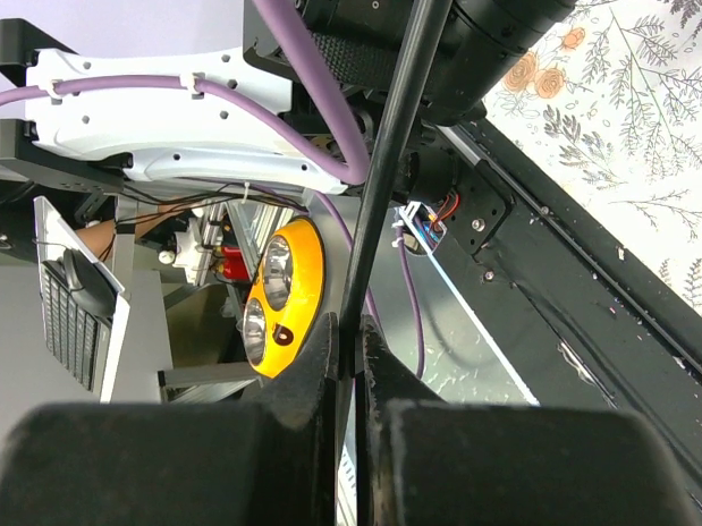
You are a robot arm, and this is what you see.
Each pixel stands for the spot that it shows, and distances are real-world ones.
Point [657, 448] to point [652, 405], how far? Around 37.5 centimeters.
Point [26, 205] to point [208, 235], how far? Around 64.5 centimeters.
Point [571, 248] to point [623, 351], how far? Around 9.6 centimeters.
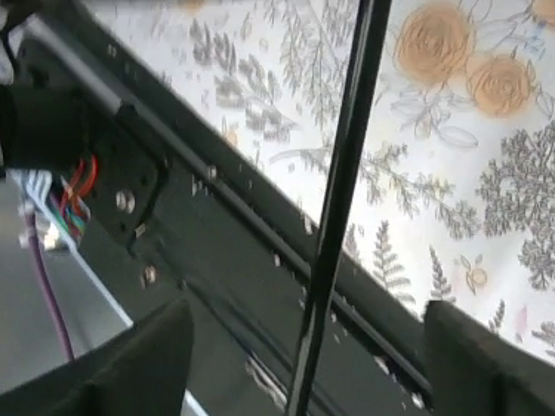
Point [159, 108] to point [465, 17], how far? Around 21.7 centimeters.
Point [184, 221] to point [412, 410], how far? Around 19.1 centimeters.
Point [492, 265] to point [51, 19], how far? Around 39.8 centimeters.
